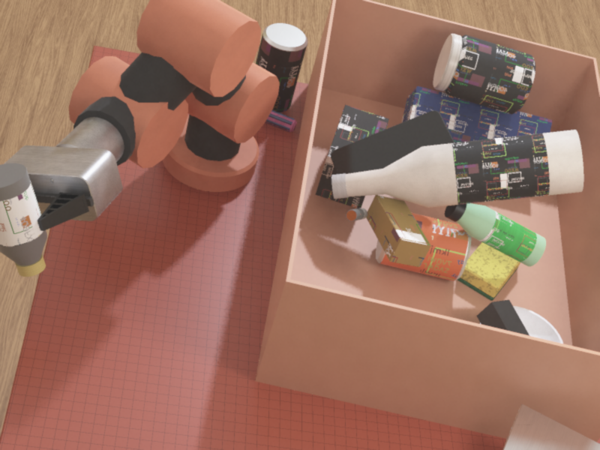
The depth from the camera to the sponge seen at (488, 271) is 4.7 feet.
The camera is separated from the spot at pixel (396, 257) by 4.2 feet.
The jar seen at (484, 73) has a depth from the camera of 4.9 feet.
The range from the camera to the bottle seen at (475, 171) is 4.2 feet.
